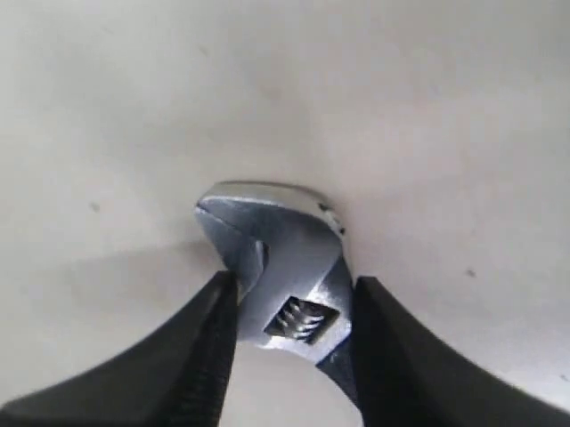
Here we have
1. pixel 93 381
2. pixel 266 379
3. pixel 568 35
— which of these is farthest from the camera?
pixel 266 379

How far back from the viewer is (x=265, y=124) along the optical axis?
103 millimetres

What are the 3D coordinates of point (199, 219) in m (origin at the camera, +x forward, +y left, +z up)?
(0.115, 0.022, -0.006)

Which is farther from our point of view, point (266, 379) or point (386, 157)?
point (266, 379)

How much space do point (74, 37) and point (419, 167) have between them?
8.3 cm

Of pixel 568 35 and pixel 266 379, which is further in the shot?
pixel 266 379

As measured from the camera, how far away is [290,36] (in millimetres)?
93

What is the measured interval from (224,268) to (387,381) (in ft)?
0.188

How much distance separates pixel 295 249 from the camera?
0.113 meters

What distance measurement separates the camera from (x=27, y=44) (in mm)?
101

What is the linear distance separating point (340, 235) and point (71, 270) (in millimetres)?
80

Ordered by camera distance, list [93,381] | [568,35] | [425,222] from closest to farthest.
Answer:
[93,381] < [568,35] < [425,222]

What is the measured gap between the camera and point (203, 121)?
0.104 meters

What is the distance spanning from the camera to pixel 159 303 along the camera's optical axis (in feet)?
0.434

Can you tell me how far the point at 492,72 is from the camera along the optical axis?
3.61 inches

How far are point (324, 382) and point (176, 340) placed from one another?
7.9cm

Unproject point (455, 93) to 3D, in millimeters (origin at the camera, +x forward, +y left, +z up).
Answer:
(95, -37, 22)

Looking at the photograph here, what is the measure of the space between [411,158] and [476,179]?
0.053 ft

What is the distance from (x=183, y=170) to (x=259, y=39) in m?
0.038

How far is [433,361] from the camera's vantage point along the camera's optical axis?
0.247 feet

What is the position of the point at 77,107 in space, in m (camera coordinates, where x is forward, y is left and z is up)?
(0.106, 0.050, 0.021)

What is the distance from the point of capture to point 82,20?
0.097m

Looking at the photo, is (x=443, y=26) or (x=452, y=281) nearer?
(x=443, y=26)
